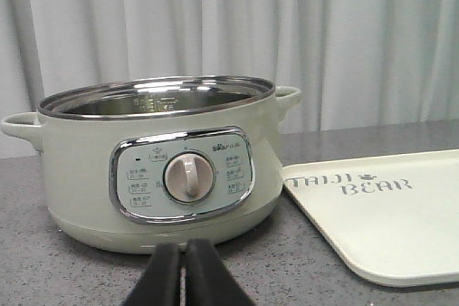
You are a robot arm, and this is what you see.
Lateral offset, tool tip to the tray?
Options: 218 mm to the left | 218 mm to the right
218 mm to the right

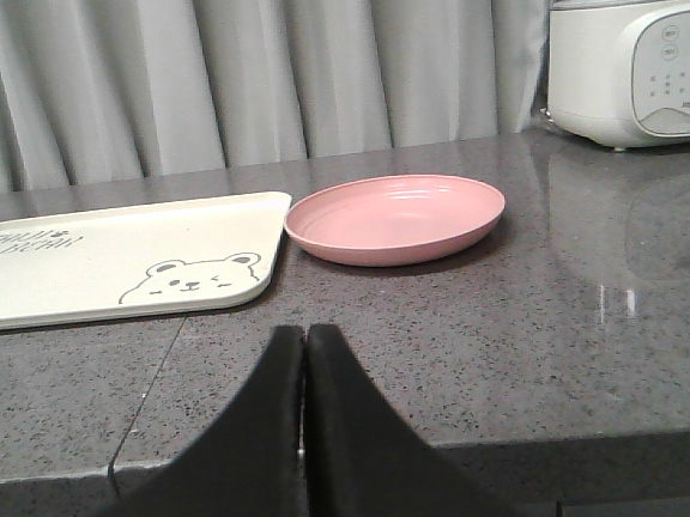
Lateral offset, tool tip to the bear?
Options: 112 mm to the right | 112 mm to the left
112 mm to the left

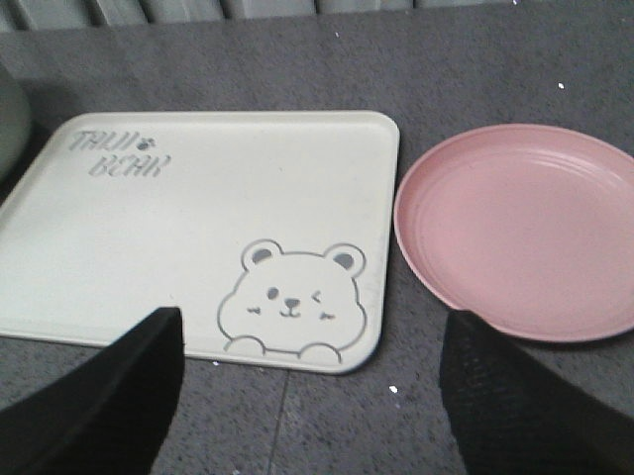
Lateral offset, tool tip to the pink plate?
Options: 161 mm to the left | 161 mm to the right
161 mm to the right

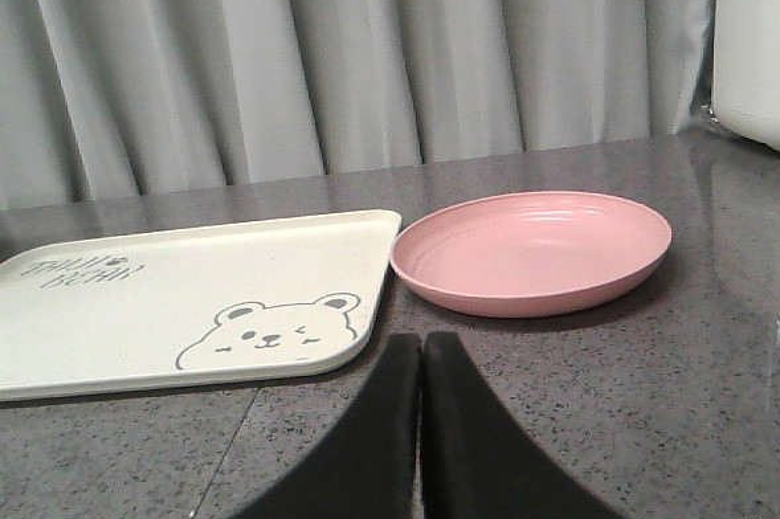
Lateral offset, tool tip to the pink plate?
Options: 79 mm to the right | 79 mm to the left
79 mm to the right

